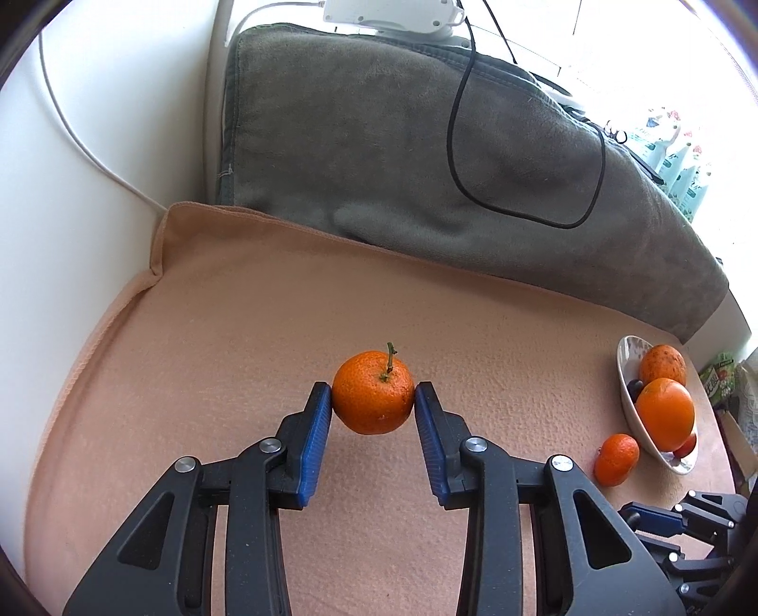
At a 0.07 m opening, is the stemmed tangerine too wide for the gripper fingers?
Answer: No
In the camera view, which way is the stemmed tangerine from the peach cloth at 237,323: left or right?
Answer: Right
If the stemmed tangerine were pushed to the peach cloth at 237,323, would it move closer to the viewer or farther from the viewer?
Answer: Farther
